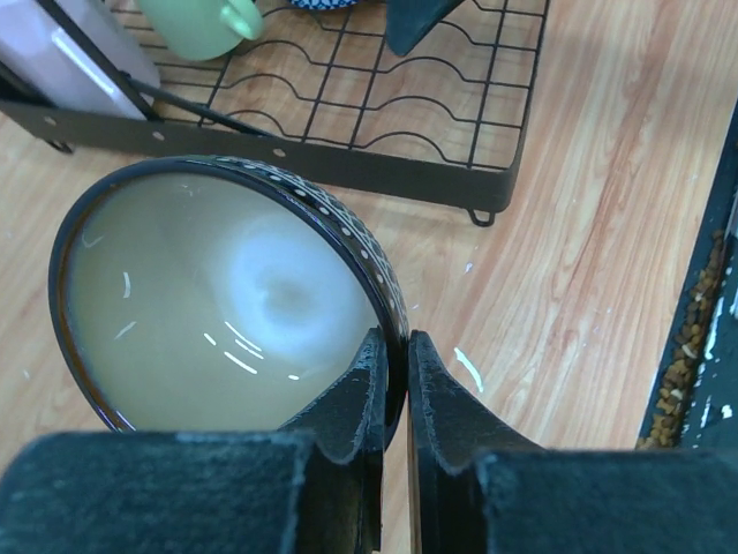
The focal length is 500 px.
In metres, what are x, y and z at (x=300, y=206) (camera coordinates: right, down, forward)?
(-0.016, -0.017, 0.123)

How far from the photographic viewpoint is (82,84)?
1.181 ft

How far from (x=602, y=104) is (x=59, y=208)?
1.474ft

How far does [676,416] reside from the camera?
0.296 meters

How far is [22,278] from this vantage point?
415 millimetres

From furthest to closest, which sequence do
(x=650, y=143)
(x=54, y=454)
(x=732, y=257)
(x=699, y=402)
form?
(x=650, y=143), (x=732, y=257), (x=699, y=402), (x=54, y=454)

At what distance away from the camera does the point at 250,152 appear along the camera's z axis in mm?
348

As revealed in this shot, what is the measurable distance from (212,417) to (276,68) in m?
0.356

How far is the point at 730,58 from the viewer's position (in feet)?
1.202

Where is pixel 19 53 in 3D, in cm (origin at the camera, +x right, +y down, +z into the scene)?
(-22.8, -14.6, 34.1)

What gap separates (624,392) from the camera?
0.302 meters

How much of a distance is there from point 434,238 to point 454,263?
0.082ft

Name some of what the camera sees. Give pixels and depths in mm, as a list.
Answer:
- dark brown bowl (206, 313): 169 mm

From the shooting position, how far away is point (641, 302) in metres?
0.318

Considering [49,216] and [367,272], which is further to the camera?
[49,216]

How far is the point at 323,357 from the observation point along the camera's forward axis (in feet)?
0.545

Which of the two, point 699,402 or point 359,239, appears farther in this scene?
point 699,402

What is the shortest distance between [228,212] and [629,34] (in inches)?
15.44
